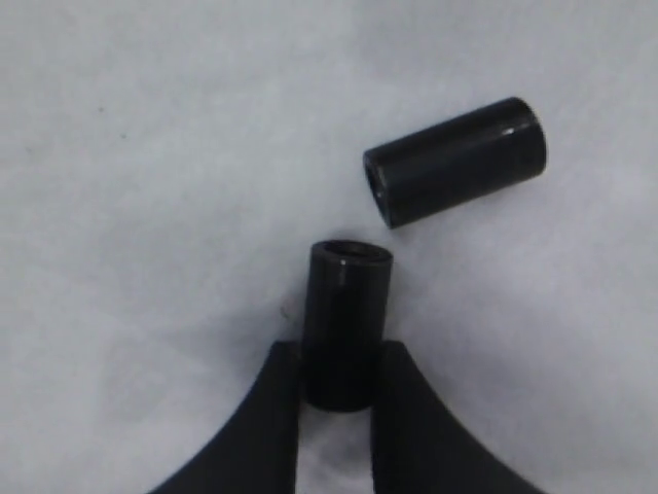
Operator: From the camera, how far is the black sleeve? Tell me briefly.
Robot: About 0.103 meters from the camera.
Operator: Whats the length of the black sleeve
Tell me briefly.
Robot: That's around 0.037 meters.
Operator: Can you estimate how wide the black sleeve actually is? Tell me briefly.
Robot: 0.017 meters, roughly.
